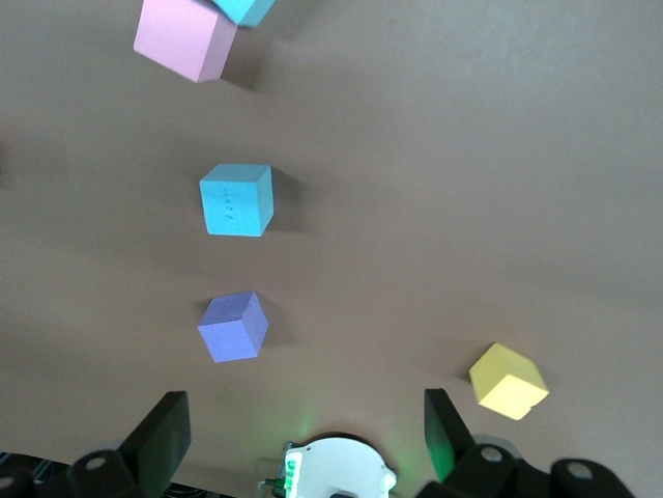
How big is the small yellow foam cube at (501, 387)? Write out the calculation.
Real size ≈ 8.9 cm
Edges: (483, 406), (530, 359)
Size in pixels = √((530 − 483)² + (406 − 359)²) = 66 px
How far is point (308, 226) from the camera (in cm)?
47.6
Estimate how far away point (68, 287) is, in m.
0.552
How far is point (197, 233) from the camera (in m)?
0.494
